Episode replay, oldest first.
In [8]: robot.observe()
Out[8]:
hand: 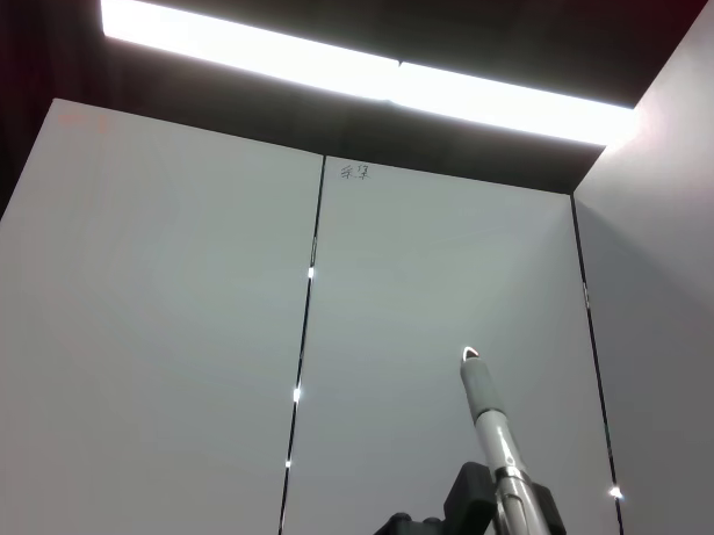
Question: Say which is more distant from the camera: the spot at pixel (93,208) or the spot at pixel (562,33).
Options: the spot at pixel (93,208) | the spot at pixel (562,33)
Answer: the spot at pixel (562,33)

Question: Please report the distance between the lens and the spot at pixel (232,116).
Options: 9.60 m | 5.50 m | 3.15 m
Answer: 3.15 m

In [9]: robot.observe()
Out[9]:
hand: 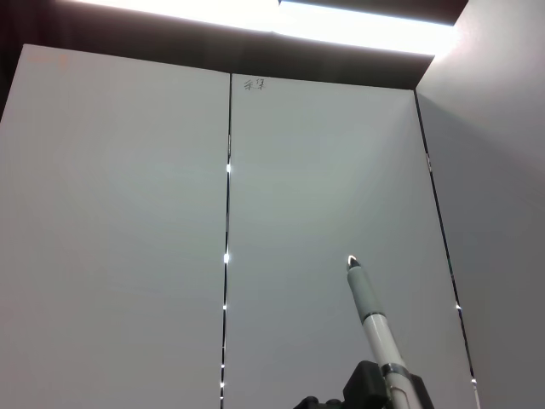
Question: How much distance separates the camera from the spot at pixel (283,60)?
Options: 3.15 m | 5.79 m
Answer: 3.15 m

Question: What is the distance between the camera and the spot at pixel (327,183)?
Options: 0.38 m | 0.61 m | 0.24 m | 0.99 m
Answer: 0.99 m

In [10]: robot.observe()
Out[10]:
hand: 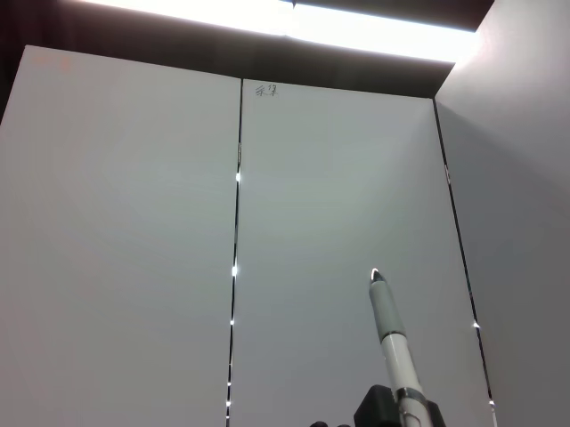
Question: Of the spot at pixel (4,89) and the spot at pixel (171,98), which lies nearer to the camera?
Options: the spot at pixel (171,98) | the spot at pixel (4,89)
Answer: the spot at pixel (171,98)

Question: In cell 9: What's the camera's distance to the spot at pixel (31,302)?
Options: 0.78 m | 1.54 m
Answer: 0.78 m

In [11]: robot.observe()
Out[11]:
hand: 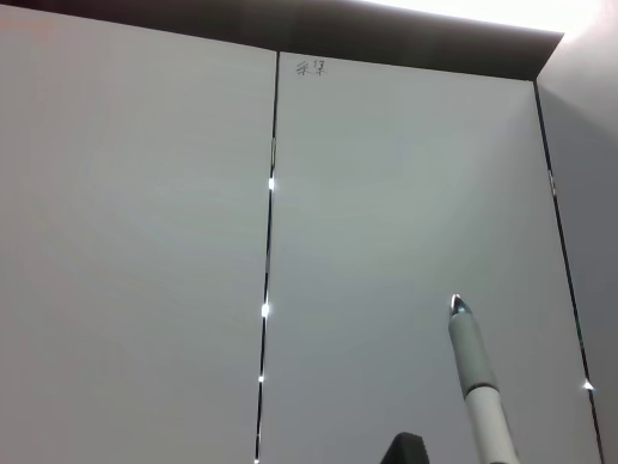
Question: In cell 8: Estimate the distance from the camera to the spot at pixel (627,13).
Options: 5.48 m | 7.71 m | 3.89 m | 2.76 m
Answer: 2.76 m

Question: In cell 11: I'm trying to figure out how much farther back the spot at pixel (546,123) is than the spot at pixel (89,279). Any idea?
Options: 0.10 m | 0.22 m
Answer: 0.22 m

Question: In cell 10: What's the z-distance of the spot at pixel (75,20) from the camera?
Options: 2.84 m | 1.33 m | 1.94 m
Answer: 2.84 m

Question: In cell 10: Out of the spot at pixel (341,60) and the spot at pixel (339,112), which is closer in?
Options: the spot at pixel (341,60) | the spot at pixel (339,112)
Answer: the spot at pixel (339,112)

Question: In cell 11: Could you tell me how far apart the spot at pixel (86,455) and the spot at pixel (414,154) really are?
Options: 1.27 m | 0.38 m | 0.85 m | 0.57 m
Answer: 0.57 m

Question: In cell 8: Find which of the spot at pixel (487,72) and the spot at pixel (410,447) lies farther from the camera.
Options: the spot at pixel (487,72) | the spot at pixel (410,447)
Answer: the spot at pixel (487,72)

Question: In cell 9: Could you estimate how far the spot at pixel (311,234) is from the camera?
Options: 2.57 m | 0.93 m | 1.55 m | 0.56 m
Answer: 0.93 m

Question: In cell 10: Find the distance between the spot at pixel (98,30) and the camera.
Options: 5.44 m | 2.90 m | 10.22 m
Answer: 2.90 m

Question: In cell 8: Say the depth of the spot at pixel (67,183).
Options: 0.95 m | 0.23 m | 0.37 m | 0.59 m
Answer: 0.95 m

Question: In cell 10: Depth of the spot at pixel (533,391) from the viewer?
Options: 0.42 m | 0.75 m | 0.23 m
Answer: 0.75 m

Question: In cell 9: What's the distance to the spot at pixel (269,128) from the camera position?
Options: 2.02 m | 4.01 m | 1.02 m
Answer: 1.02 m

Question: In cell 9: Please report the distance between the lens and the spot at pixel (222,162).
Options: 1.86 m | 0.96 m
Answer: 0.96 m

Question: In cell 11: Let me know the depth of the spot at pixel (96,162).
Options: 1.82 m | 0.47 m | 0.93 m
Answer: 0.93 m

